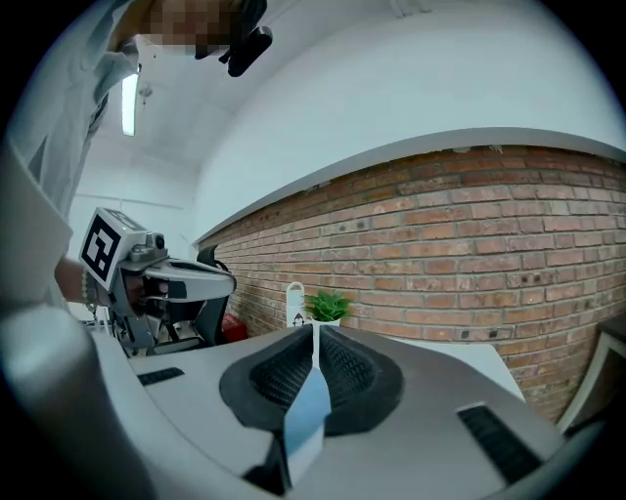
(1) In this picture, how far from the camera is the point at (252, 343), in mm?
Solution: about 71 millimetres
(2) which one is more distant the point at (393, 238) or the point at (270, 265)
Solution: the point at (270, 265)
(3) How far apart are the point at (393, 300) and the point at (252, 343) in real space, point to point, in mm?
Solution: about 567 millimetres
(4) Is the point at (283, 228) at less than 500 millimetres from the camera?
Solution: no
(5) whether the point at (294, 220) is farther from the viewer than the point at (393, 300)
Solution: yes
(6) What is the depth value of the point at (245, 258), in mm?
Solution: about 1197 millimetres
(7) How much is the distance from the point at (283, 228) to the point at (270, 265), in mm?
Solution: about 266 millimetres
